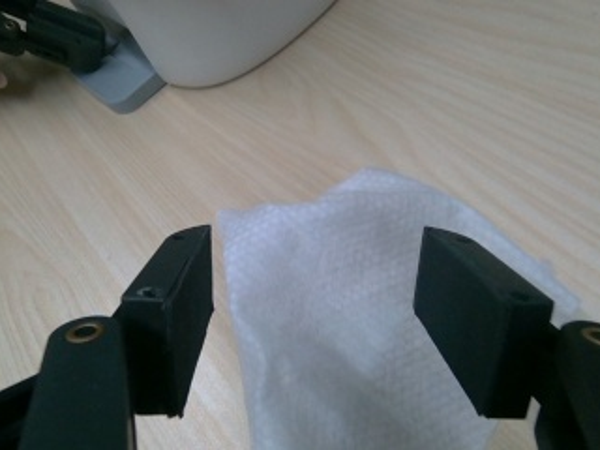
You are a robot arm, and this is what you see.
straight-line distance the white tissue near [347, 310] to point [51, 407] ... 124 mm
range point [308, 360] to point [109, 23] ... 241 mm
direct distance point [441, 375]–point [98, 164] ... 211 mm
the white tissue near [347, 310] depth value ... 162 mm
